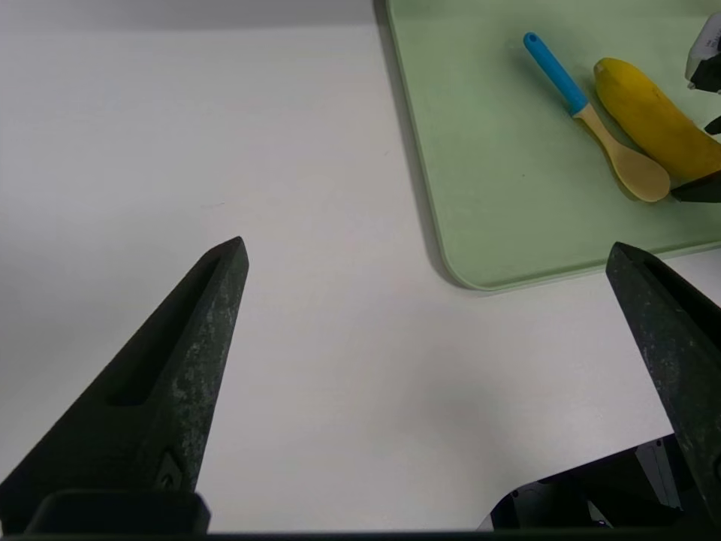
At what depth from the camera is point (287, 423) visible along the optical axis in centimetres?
31.6

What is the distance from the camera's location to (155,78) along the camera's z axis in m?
0.341

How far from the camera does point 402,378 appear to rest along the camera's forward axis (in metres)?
0.336

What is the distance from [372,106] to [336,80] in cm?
3.3

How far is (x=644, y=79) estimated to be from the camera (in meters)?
0.382

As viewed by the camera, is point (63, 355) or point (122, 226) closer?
point (63, 355)

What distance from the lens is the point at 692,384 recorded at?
0.088 m

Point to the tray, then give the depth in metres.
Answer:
[498, 188], 0.375 metres

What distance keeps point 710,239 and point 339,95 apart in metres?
0.345

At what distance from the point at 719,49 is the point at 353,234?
10.46 inches

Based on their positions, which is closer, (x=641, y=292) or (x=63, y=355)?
(x=641, y=292)

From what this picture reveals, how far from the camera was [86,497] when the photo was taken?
0.208 feet

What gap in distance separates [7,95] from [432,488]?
1.237ft

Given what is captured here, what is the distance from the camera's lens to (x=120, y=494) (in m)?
0.064

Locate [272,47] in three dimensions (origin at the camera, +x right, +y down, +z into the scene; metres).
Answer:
(-0.064, -0.164, 0.362)

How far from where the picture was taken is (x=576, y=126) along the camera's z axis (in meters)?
0.400

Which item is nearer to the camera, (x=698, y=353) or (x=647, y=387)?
(x=698, y=353)

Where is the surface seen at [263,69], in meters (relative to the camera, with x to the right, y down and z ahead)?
(-0.069, -0.146, 0.358)
